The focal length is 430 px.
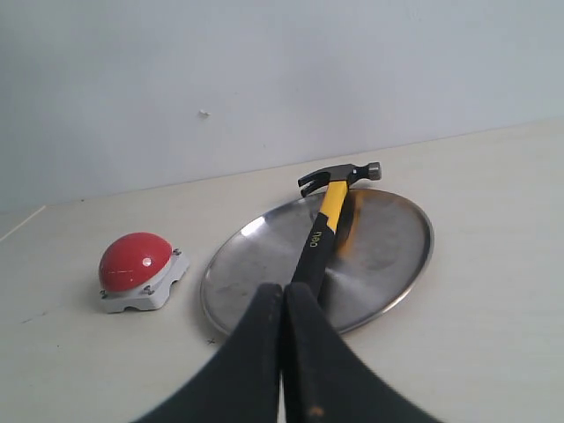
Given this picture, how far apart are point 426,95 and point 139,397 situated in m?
0.53

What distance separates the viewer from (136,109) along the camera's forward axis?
2.671 feet

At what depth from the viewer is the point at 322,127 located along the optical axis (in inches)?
28.09

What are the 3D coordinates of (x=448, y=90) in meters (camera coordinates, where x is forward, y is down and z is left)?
(0.618, -0.149, -0.238)

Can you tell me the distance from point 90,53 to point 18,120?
0.28 meters

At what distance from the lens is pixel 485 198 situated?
0.49 m

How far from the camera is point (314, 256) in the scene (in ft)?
1.47

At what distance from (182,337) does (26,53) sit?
66.1cm

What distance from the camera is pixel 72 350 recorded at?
20.14 inches

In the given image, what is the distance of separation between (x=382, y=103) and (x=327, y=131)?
10.2cm

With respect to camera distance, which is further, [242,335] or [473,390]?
[473,390]

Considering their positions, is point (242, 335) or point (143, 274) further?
point (143, 274)

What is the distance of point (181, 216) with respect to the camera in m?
0.74

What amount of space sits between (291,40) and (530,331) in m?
0.49

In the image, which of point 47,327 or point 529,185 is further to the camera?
point 47,327

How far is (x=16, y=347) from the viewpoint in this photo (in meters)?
0.56

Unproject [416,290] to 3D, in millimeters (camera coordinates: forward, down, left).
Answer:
(405, 88, -126)

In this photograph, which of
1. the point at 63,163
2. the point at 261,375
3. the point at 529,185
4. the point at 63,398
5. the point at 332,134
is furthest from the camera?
the point at 63,163

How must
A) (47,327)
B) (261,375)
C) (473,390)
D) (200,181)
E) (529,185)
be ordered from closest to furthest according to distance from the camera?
(261,375), (473,390), (529,185), (47,327), (200,181)

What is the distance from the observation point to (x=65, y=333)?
54.8 centimetres

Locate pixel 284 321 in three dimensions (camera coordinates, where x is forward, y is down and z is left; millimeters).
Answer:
(98, 28, -1)

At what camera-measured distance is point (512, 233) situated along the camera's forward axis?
42.8 cm

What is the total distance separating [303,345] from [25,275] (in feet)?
2.60
